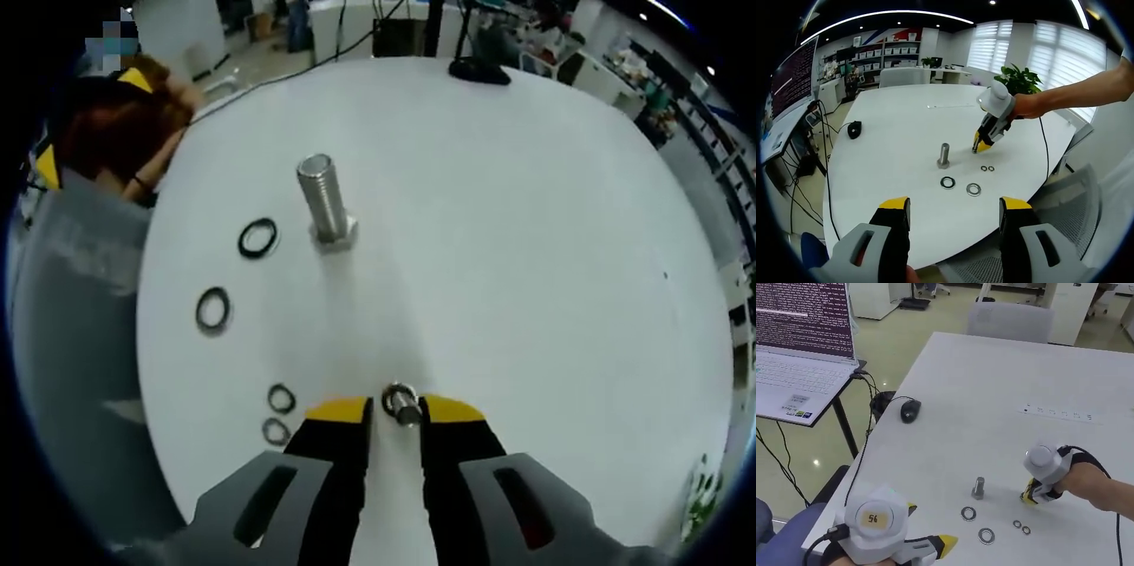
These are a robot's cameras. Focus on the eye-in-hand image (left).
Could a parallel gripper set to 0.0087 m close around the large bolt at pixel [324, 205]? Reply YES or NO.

NO

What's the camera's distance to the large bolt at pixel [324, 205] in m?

0.127 m

